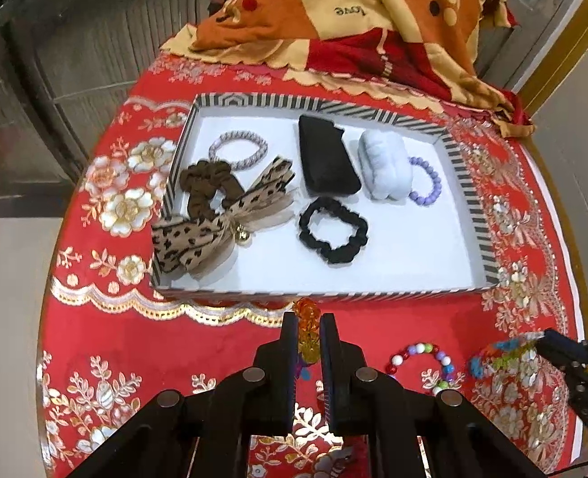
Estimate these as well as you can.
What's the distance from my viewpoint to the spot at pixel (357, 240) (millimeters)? 258 mm.
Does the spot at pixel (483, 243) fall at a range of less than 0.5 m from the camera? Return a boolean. True
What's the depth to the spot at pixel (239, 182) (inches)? 10.1 in.
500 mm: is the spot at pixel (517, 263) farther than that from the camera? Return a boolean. False
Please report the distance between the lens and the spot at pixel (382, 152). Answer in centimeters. 27.9 cm.
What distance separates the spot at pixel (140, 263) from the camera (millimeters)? 232 mm.
